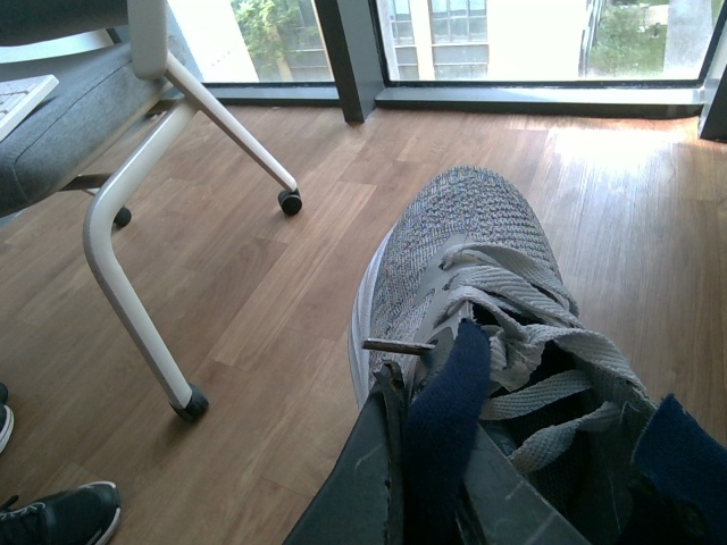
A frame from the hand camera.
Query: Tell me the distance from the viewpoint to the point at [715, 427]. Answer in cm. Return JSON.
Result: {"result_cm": 54.4}
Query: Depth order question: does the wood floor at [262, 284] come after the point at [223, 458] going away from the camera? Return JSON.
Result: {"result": true}
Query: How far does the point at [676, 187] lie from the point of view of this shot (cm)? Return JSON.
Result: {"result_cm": 81.6}
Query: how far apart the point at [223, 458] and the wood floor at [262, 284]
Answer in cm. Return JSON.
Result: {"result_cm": 35.0}
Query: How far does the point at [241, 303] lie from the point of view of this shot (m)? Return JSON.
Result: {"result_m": 0.889}
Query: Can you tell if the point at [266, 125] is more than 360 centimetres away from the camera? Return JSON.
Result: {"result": false}
